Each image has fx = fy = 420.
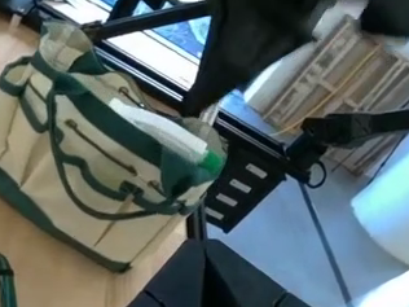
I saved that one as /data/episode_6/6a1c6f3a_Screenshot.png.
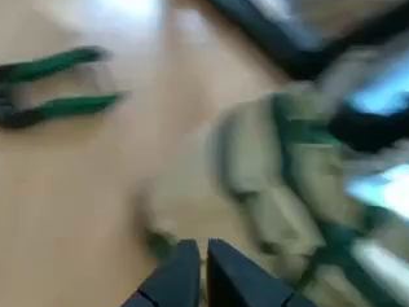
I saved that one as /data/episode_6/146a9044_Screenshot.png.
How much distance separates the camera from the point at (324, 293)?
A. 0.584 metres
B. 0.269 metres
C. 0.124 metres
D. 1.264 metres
B
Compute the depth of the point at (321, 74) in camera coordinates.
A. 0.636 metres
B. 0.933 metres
A
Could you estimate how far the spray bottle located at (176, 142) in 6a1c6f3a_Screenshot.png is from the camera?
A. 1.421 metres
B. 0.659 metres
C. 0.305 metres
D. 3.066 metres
C
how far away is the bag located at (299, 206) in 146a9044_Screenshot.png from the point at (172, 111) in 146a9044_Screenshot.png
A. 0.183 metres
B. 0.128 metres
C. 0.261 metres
A
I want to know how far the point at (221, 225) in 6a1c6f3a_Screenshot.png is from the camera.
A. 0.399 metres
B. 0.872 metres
B
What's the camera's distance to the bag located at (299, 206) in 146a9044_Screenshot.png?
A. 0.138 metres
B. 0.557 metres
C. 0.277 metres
C
